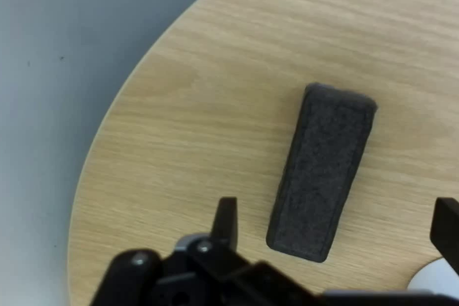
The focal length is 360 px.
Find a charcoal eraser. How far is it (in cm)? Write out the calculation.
Pixel: (323, 174)
Opposite edges: (297, 257), (343, 89)
Size in the image = √((343 − 297)² + (257 − 89)²) = 174 px
Actual size ≈ 13.3 cm
Depth = focal length × actual size ÷ size in the image = 360 × 13.3 ÷ 174 = 27.5 cm
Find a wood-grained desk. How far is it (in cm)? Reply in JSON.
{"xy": [169, 149], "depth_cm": 30.8}
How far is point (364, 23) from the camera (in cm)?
24.8
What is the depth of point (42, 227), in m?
0.391
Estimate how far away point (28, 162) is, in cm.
36.5
